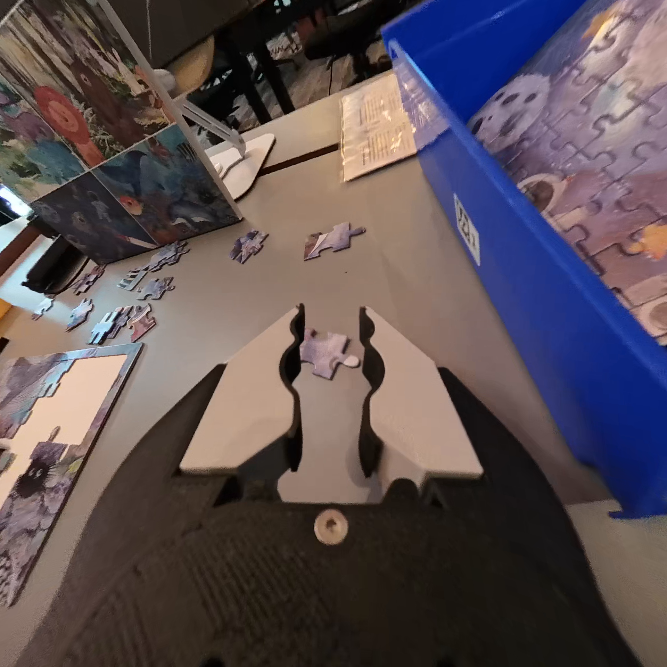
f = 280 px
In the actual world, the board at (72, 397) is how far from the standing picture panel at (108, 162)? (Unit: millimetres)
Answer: Straight line: 272 millimetres.
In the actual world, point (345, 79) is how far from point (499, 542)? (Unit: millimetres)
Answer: Straight line: 3194 millimetres.
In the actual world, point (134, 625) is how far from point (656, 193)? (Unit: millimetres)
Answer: Straight line: 220 millimetres.
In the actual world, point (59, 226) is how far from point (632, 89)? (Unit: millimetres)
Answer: Straight line: 626 millimetres.
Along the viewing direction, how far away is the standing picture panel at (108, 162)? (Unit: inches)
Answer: It's 12.9 inches away.
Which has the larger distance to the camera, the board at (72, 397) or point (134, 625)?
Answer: The board at (72, 397) is the more distant one.
